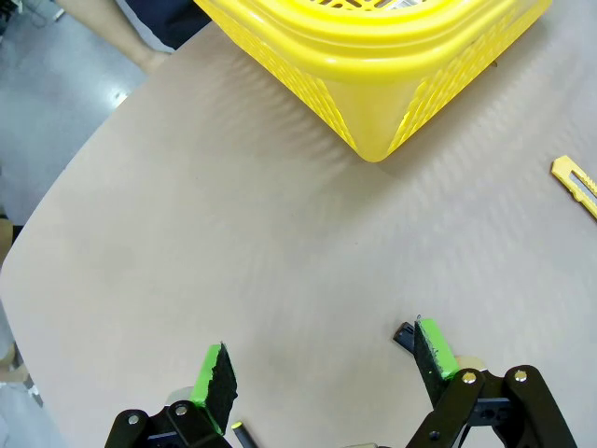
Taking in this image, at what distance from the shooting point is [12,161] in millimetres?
1626

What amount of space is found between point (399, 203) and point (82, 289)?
307 millimetres

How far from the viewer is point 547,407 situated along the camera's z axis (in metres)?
0.064

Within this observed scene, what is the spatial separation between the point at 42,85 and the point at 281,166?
240.1 cm

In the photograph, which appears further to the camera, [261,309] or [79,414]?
[79,414]

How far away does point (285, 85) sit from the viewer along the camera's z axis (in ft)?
0.870

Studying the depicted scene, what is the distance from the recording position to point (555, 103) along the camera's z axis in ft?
0.737

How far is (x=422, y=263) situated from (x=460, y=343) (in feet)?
0.220

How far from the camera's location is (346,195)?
9.86 inches

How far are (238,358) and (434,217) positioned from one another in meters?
0.184

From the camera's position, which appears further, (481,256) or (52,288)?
(52,288)

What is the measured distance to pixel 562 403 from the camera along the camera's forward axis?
19.0 cm

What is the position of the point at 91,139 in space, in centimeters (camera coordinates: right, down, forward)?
(-22.5, -9.6, 31.6)

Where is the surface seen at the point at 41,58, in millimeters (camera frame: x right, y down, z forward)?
(-1898, -1251, 1761)

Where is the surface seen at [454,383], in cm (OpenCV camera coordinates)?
(4.5, 4.5, 8.3)

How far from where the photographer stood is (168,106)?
297 millimetres

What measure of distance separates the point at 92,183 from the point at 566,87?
0.479 metres

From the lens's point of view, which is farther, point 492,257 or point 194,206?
point 194,206

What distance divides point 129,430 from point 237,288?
0.180 meters

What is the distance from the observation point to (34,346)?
299 millimetres

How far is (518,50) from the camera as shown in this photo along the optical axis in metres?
0.237
